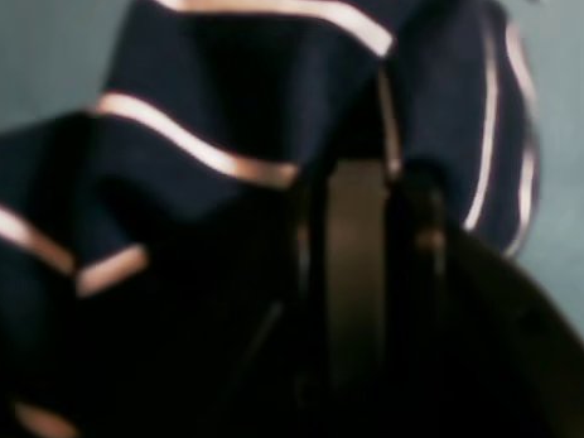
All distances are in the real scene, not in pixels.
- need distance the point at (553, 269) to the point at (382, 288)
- About 0.145 m.
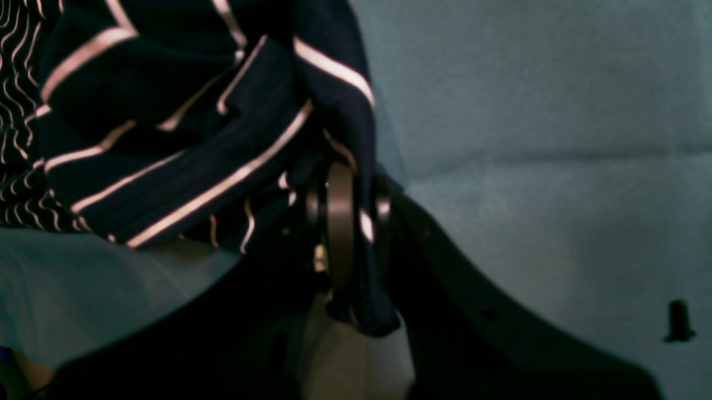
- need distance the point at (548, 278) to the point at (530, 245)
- About 0.016 m.
